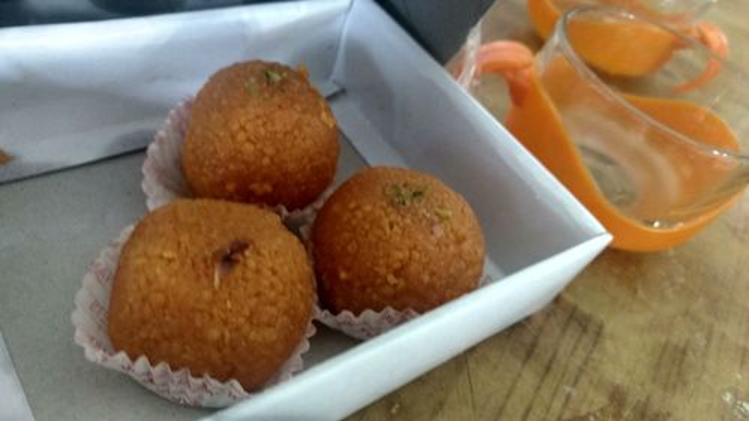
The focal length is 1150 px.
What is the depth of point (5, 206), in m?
0.30
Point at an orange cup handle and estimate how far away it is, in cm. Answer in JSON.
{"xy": [505, 65], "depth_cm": 34.9}
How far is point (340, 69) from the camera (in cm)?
37.1
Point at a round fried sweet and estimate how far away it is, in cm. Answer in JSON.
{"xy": [211, 291], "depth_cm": 25.6}
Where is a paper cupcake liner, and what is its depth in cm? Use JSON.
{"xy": [143, 369], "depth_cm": 25.9}
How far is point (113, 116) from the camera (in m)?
0.32
